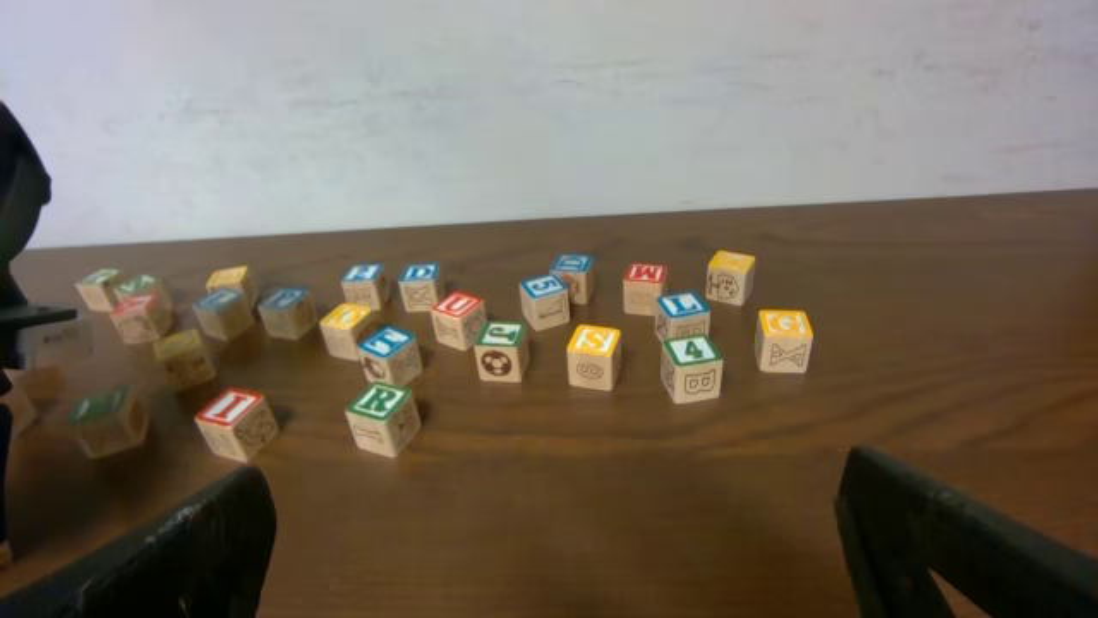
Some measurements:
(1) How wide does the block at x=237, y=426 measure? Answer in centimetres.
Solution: Somewhere near 4.3 centimetres.
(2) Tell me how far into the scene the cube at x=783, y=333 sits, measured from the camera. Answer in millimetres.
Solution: 356 millimetres or so.
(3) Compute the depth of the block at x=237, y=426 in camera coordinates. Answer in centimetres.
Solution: About 32.7 centimetres.
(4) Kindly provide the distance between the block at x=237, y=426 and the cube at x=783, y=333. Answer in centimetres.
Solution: approx 34.0 centimetres
